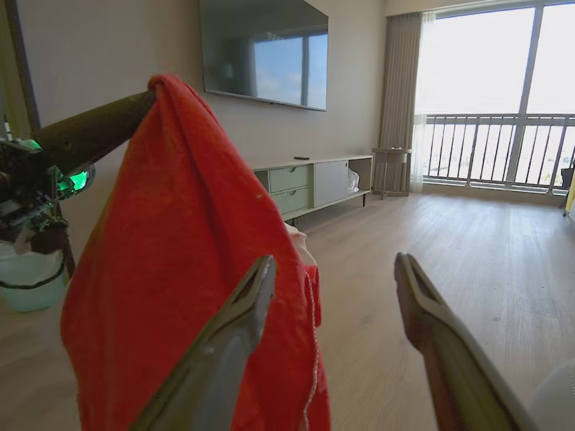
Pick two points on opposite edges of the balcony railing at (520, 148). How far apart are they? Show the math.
Physical size: about 68.1 cm
Edges: (520, 117), (520, 187)
Size in pixels = 187 - 117 = 70 px
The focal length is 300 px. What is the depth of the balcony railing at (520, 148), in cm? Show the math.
Distance = focal length * physical size / size in pixels = 300 * 68.1 / 70 = 291.9 cm
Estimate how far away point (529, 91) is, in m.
2.76
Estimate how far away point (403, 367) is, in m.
0.85
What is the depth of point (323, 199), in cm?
208.0
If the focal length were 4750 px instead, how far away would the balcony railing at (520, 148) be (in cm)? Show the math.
Distance = focal length * physical size / size in pixels = 4750 * 68.1 / 70 = 4621.1 cm
